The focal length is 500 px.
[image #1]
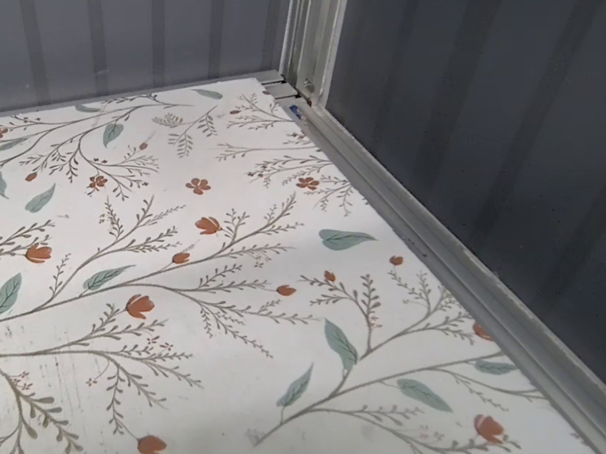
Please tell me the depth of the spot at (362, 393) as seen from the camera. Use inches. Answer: 9.5 inches
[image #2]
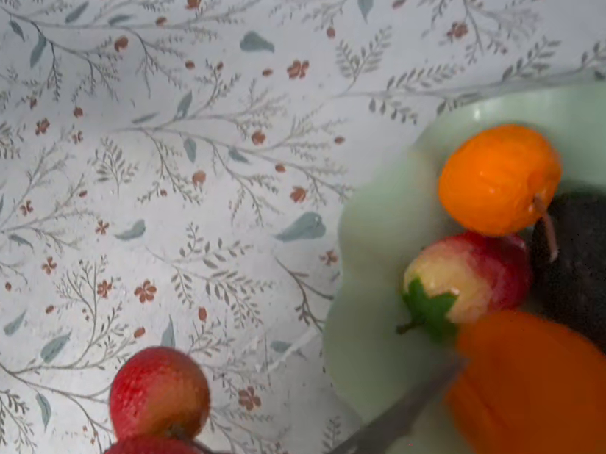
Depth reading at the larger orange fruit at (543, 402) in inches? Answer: 9.6 inches
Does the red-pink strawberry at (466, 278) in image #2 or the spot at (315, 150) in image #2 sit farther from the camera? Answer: the spot at (315, 150) in image #2
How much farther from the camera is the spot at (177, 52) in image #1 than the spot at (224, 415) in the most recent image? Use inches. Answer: 5.6 inches
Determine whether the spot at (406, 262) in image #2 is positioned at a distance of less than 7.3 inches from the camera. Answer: no
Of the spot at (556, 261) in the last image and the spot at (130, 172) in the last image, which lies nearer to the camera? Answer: the spot at (556, 261) in the last image
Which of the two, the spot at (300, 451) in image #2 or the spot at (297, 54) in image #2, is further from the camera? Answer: the spot at (297, 54) in image #2
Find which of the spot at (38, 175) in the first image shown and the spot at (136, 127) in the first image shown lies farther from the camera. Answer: the spot at (136, 127) in the first image shown
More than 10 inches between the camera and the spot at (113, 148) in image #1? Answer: yes
